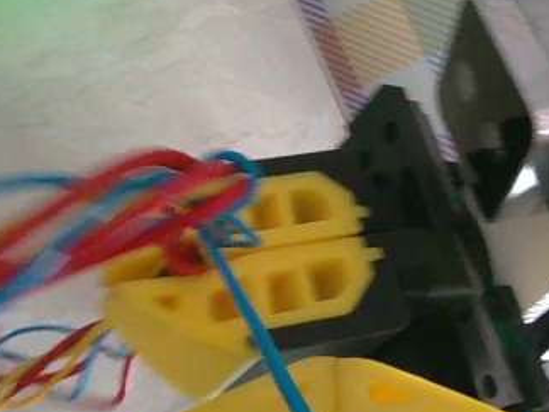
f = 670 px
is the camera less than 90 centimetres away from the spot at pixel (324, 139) Yes
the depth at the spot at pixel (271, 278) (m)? Roughly 0.163 metres from the viewpoint.
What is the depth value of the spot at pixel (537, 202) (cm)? 14.4 centimetres from the camera.
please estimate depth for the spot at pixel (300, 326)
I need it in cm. Around 15.7 centimetres.
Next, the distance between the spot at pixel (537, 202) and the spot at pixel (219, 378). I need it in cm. The distance is about 8.3 centimetres.
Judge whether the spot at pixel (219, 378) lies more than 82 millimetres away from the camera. Yes
